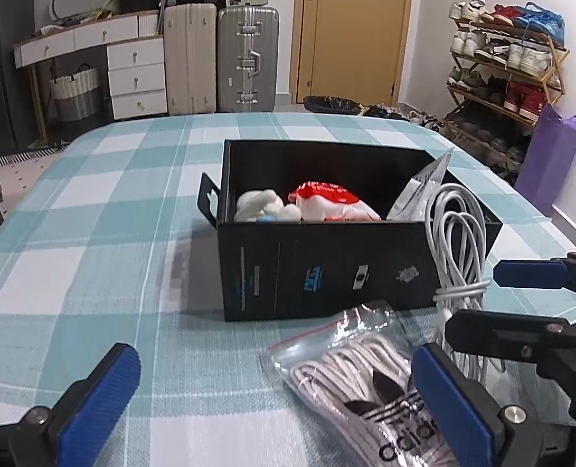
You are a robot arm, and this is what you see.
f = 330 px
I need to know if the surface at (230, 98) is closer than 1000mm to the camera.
no
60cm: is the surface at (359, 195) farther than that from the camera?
no
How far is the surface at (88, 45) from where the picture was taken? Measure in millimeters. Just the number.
1347
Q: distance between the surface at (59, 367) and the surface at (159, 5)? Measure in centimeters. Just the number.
193.5
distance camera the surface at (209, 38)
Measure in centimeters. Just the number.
152.6
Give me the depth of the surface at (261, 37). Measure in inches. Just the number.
61.8
